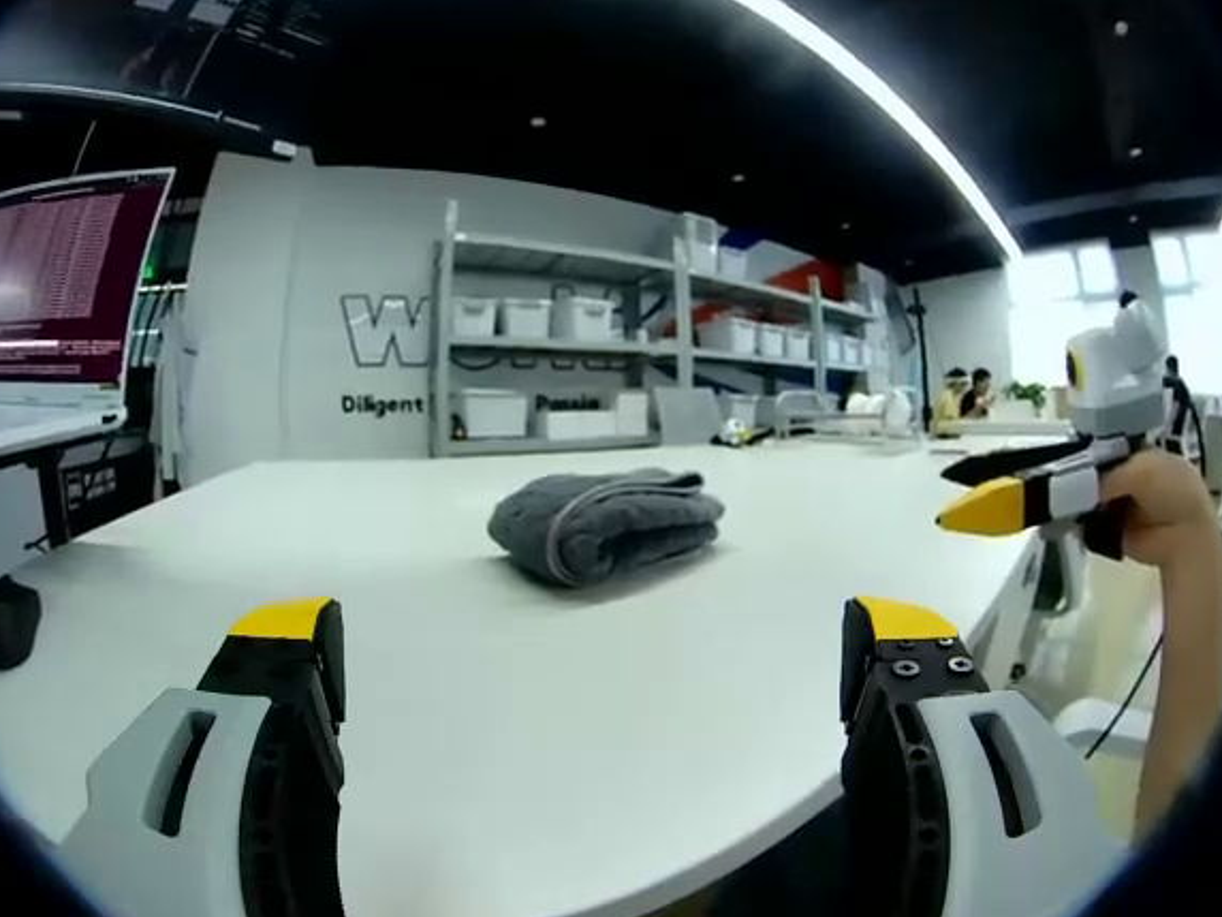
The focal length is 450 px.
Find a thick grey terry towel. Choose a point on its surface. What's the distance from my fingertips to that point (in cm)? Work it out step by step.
Where the fingertips would meet: at (580, 581), depth ≈ 12.4 cm
Thick grey terry towel: at (577, 531), depth ≈ 30.4 cm
Forward = object depth − fingertip depth = 30.4 − 12.4 = 18.0 cm
Right of the fingertips ≈ -0.6 cm
Down from the fingertips ≈ 3.5 cm
Straight-line distance = √(forward² + right² + down²) = √(18.0² + (-0.6)² + 3.5²) = 18.3 cm
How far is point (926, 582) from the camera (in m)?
0.248
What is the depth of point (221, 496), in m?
0.533
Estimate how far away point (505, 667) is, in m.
0.204
